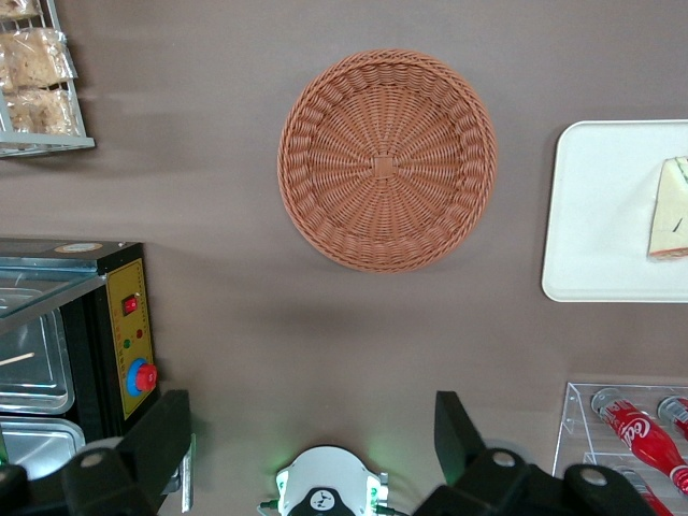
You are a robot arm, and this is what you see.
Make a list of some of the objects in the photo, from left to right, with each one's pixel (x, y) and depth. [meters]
1. metal tray: [36, 377], 0.618 m
2. packaged bread: [39, 57], 0.558 m
3. metal tray: [42, 446], 0.630 m
4. packaged bread: [46, 112], 0.573 m
5. black yellow countertop machine: [79, 372], 0.580 m
6. round wicker basket: [387, 158], 0.594 m
7. clear plastic bin: [584, 438], 0.704 m
8. white rectangular tray: [606, 175], 0.596 m
9. red soda bottle: [648, 442], 0.563 m

